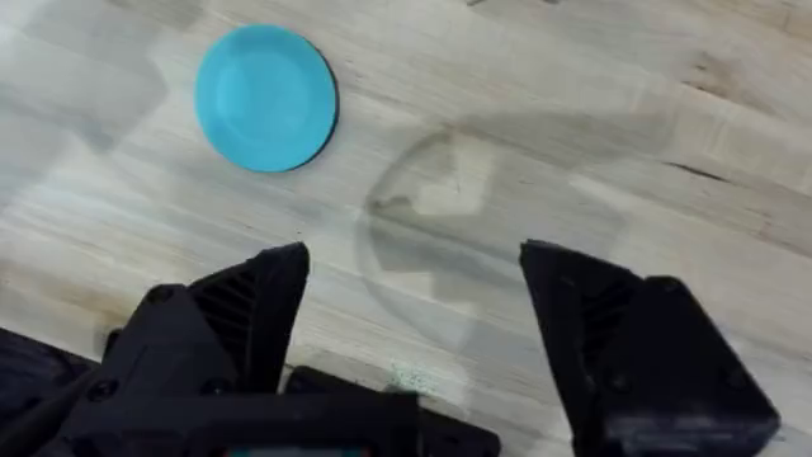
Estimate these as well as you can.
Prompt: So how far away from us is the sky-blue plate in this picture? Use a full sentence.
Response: Relative to the camera, the sky-blue plate sits at a depth of 37.3 cm.

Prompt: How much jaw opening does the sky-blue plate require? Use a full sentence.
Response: The span of the sky-blue plate from edge to edge is 11.5 cm.

